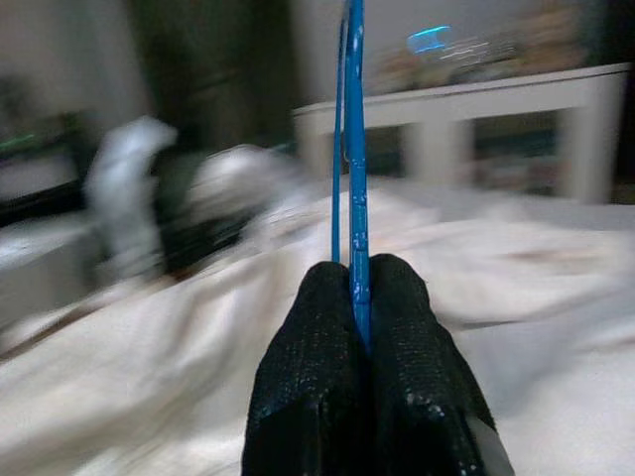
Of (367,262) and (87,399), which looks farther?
(87,399)

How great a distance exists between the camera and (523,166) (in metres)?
1.074

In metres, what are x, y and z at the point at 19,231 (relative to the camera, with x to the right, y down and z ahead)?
(-0.685, -0.007, 0.891)

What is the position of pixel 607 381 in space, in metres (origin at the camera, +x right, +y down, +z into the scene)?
(0.175, 0.090, 0.246)

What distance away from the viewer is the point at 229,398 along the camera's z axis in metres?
0.219

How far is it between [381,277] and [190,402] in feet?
0.574

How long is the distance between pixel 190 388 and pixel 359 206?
0.175m

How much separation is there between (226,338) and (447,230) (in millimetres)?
303

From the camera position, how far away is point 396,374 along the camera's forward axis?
5.9 centimetres

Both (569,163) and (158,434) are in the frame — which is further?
(569,163)

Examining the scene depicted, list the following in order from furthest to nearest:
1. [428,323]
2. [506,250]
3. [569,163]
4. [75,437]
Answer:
[569,163] → [506,250] → [75,437] → [428,323]

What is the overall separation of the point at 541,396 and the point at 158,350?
0.235 meters

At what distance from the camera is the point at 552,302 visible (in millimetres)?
359

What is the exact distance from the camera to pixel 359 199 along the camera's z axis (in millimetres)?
99

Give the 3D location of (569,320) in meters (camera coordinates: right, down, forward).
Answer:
(0.203, 0.071, 0.330)

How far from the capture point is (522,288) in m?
0.388

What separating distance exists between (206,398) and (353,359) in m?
0.182

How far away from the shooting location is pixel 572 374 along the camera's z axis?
10.31 inches

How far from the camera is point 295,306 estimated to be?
7.8 cm

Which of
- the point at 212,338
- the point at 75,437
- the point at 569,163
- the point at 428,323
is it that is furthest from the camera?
the point at 569,163

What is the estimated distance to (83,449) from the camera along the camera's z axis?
0.192m

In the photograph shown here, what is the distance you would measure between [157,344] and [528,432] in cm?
21.8
